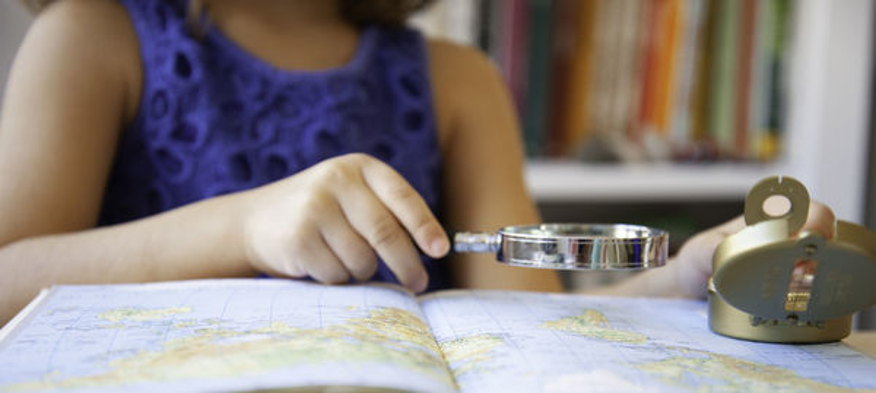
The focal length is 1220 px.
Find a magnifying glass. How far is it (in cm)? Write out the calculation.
Position in the image: (571, 246)
Opposite edges: (453, 243), (667, 249)
Span in the image = sqrt((667 - 453)^2 + (249 - 243)^2) = 214 px
Physical span: about 8.5 cm
Distance from the camera = focal length * physical span / span in the image = 1220 * 8.5 / 214 = 48.5 cm
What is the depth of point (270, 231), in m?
0.52
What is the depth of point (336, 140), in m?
0.67
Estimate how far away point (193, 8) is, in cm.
66.6
